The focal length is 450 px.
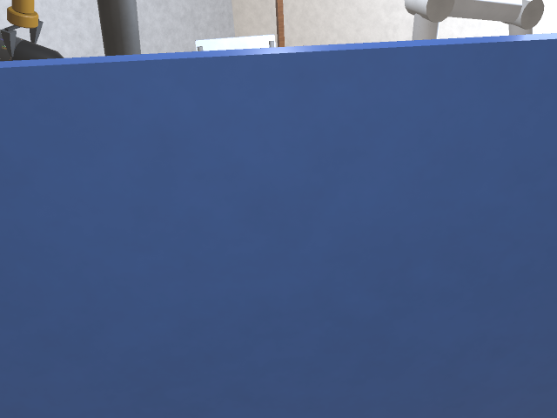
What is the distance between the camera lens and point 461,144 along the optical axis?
502 mm

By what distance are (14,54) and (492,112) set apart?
1.150 metres

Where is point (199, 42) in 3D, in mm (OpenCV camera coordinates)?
(-409, -870, 2401)

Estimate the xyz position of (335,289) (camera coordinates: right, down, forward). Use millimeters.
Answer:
(79, 111, 622)

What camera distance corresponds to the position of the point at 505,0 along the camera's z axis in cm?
101.0

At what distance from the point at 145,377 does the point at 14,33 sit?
0.902 m

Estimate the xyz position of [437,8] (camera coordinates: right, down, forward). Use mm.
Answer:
(321, -404, 902)

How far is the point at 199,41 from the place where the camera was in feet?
7.868

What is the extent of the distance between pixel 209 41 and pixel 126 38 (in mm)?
1476

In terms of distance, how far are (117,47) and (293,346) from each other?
0.758m

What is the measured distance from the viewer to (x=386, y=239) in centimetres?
57.6

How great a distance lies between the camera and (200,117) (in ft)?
1.525

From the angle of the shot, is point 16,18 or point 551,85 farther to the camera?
point 16,18

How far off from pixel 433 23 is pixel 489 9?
16.6 cm

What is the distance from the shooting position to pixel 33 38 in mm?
1222

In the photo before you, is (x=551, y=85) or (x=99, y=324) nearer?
(x=551, y=85)

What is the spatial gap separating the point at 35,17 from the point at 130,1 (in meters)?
0.324

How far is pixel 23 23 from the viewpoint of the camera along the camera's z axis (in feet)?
3.711

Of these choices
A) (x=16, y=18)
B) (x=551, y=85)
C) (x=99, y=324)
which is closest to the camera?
(x=551, y=85)

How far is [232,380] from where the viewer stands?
72.4 cm

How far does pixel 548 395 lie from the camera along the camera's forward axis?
0.826m

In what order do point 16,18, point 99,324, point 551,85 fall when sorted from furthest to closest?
point 16,18
point 99,324
point 551,85
